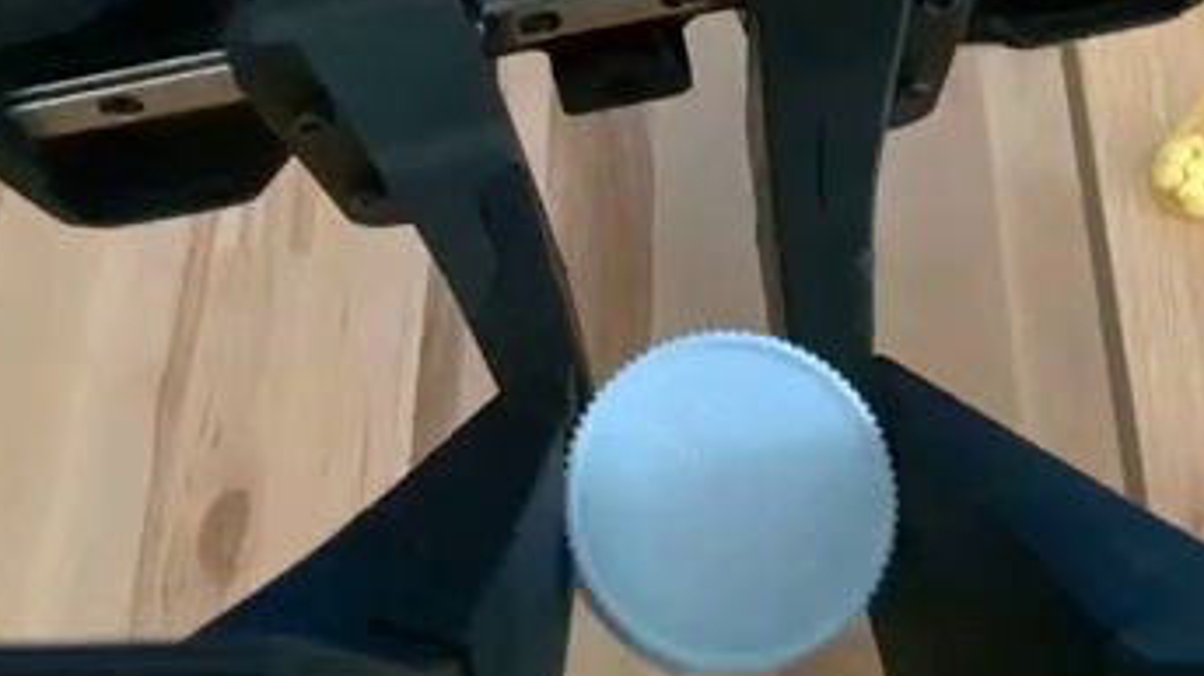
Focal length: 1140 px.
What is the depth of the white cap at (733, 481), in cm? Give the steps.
True size: about 2.6 cm
Endpoints: (733, 330), (733, 674)
Size in the image = 674 - 330 = 344 px
Distance from the camera = focal length * true size / size in the image = 1140 * 2.6 / 344 = 8.6 cm
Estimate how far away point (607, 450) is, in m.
0.090
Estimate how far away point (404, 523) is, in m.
0.072
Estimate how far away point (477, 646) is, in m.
0.060
